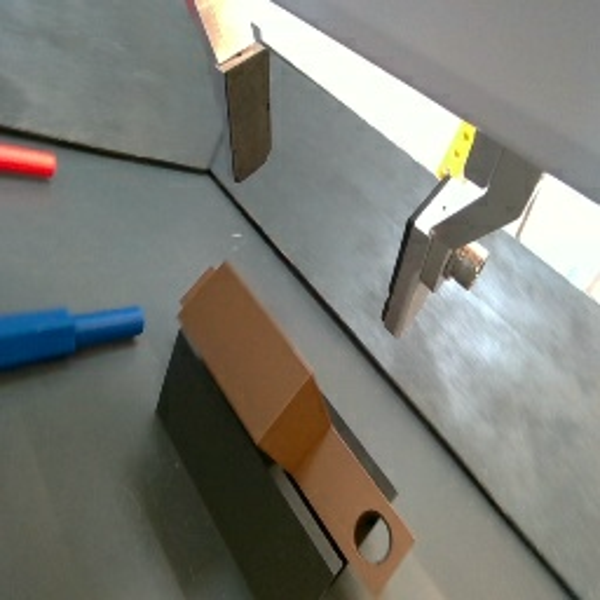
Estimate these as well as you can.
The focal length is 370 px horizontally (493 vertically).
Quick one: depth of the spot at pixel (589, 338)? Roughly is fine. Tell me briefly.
Somewhere near 36 centimeters.
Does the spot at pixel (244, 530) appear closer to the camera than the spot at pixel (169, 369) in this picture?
Yes
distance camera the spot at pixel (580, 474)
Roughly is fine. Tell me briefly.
The spot at pixel (580, 474) sits about 32 centimeters away.
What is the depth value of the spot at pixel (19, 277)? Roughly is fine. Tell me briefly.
Roughly 24 centimeters.
